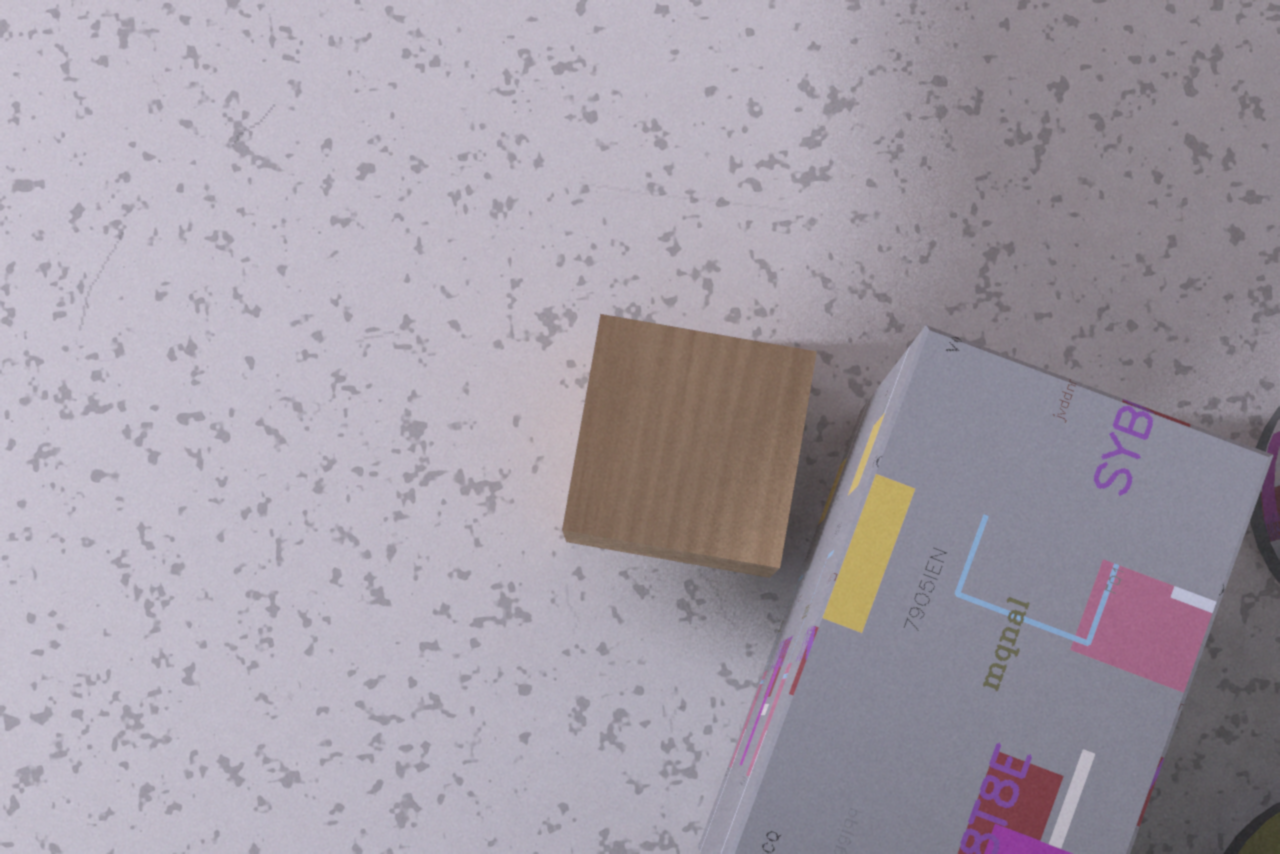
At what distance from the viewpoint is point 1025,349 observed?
69.5 centimetres

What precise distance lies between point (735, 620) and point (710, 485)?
0.177 ft

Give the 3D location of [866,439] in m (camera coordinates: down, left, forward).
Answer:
(0.002, -0.045, 0.607)

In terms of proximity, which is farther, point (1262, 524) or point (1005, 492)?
point (1262, 524)

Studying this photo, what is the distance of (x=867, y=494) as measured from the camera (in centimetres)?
53.9

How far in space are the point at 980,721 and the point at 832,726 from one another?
26 millimetres

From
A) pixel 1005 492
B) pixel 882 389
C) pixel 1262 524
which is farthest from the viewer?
pixel 1262 524

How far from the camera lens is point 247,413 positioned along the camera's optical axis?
2.274ft

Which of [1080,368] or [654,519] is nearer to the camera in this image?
[654,519]

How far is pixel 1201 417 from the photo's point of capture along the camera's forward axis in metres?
0.69

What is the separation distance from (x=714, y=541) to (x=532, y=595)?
0.202 ft

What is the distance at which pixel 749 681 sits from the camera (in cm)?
68.8

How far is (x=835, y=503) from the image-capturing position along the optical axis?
640 mm

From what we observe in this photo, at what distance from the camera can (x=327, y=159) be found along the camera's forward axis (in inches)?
27.51

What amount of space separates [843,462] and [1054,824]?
0.524ft

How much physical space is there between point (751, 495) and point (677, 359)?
1.28 inches

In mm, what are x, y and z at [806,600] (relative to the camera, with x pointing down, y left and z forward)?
(34, -33, 605)

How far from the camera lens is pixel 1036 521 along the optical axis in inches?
21.19

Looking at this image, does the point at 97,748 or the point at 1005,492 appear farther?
the point at 97,748

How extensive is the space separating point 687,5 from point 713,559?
5.23 inches

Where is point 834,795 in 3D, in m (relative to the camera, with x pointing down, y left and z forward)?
(0.064, -0.034, 0.534)

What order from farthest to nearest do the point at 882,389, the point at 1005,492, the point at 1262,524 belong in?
the point at 1262,524 → the point at 882,389 → the point at 1005,492

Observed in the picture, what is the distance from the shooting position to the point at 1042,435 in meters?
0.54
